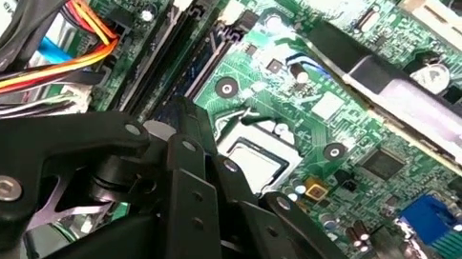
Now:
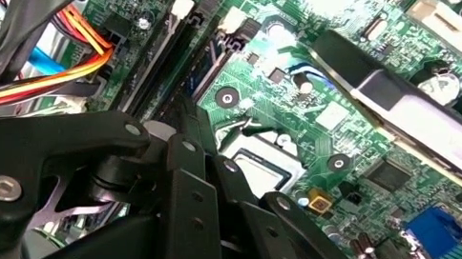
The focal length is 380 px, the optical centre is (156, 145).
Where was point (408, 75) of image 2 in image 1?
[400, 66]
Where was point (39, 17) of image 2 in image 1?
[50, 7]
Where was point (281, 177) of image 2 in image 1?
[278, 165]
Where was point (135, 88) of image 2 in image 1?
[138, 77]
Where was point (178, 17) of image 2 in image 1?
[180, 9]
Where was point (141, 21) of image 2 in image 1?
[144, 13]
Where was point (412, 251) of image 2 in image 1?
[406, 239]
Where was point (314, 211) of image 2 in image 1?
[311, 199]
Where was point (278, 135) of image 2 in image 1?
[276, 124]
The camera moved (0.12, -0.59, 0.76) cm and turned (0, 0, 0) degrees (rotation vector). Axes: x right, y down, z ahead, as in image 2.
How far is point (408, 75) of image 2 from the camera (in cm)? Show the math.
Same point in image 1: (400, 66)
Lens distortion: small
Corrected for the turn = (400, 66) rotated by (0, 0, 0) degrees = (400, 66)
Shift in y = 66 − 75 = -9 px, too small to triangulate
Depth by eye ≈ 17.8 cm
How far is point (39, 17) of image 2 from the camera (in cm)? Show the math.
Same point in image 1: (50, 7)
Lens distortion: small
Corrected for the turn = (50, 7) rotated by (0, 0, 0) degrees = (50, 7)
Shift in x = 50 − 39 = 11 px
Pixels from centre = 50 − 156 = -106 px
Depth = (focal length × move right − pixels from centre × move ahead) / shift = (380 × 0.12 − (-106) × 0.76) / 11 = (45.6 − (-80.56)) / 11 = 126.16 / 11 = 11.5 cm
